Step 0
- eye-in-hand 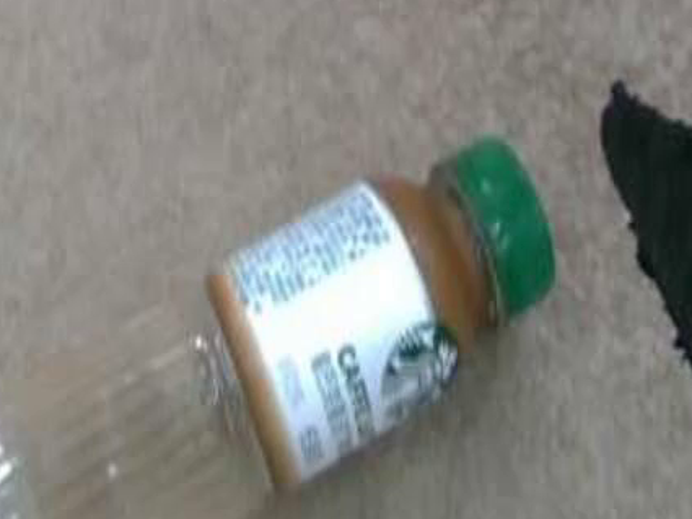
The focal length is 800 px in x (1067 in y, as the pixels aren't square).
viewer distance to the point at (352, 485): 9.9 inches
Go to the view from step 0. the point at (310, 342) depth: 8.4 inches
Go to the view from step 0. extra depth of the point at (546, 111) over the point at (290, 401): 3.0 inches
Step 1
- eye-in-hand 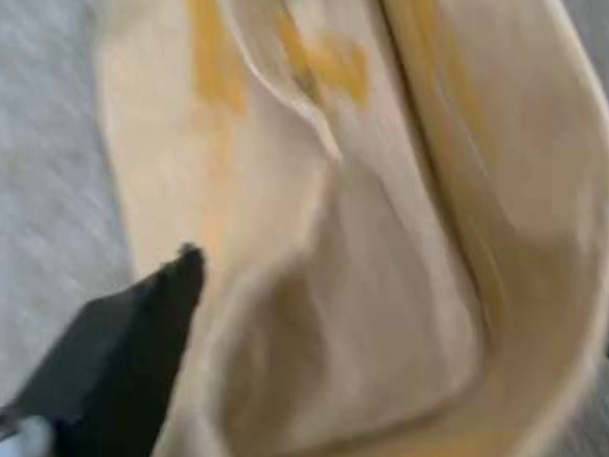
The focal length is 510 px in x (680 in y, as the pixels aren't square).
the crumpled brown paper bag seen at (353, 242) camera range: 6.4 inches
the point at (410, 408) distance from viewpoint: 5.8 inches
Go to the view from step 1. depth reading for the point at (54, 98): 8.3 inches
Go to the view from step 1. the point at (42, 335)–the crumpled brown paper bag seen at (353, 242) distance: 4.1 inches
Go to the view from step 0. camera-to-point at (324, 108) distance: 11.3 inches
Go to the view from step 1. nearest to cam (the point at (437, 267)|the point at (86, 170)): The point at (437, 267)
